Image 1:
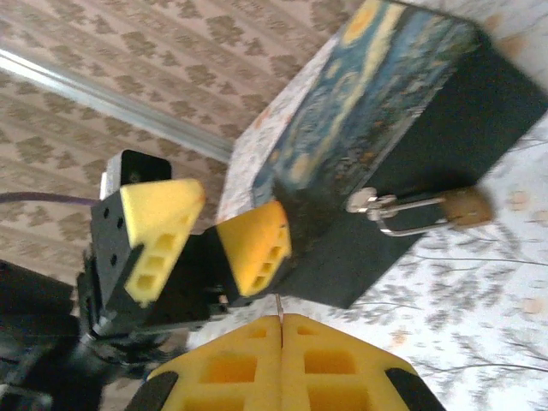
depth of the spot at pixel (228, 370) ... 7 cm.
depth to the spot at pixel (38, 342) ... 22 cm.
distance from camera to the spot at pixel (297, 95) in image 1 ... 63 cm.
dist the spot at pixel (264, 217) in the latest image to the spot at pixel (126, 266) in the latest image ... 9 cm.
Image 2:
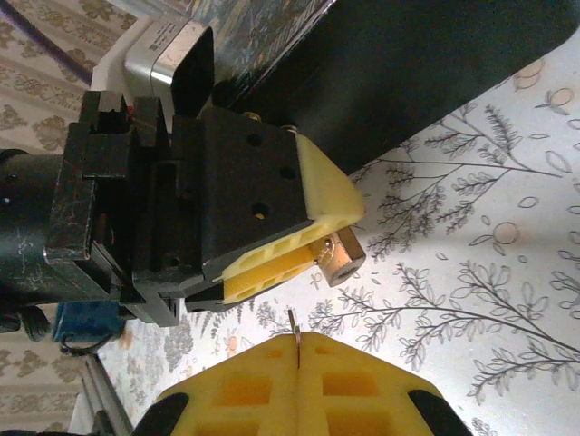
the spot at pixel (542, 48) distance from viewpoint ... 14 cm.
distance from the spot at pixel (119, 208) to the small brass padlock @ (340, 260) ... 8 cm.
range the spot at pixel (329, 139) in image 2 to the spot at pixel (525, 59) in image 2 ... 9 cm.
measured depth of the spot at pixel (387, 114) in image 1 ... 23 cm.
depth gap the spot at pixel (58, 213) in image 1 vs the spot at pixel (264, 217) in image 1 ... 52 cm.
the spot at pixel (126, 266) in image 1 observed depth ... 15 cm.
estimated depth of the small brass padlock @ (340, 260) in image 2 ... 14 cm.
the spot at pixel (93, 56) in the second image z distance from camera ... 71 cm.
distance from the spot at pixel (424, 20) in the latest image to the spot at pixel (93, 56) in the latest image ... 78 cm.
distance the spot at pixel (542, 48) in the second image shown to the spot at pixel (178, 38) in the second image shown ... 15 cm.
